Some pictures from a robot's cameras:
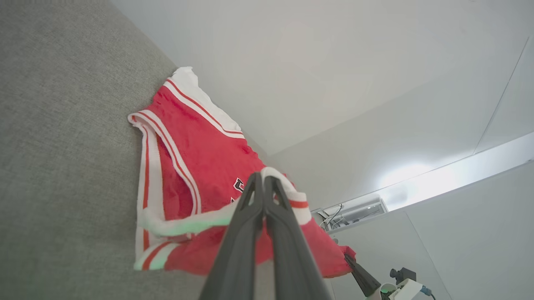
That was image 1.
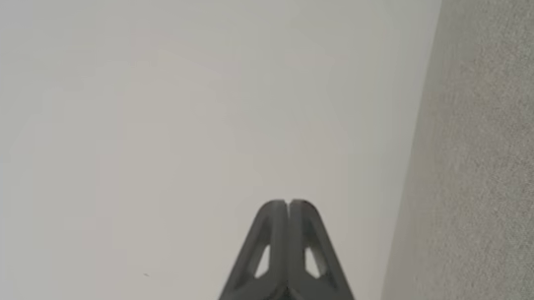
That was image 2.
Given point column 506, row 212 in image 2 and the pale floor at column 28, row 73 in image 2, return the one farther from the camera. The pale floor at column 28, row 73 in image 2
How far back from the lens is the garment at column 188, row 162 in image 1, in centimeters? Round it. 23 centimeters
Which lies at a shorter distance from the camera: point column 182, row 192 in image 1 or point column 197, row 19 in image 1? Point column 182, row 192 in image 1
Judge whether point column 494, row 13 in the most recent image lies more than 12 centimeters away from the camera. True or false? True
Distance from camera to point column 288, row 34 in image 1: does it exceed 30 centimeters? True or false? True
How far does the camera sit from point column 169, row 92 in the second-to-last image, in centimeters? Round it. 26 centimeters
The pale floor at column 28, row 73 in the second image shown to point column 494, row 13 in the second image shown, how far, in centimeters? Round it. 51 centimeters
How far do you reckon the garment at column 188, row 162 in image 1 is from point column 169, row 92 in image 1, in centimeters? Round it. 10 centimeters
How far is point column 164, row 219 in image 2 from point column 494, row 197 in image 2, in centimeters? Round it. 49 centimeters
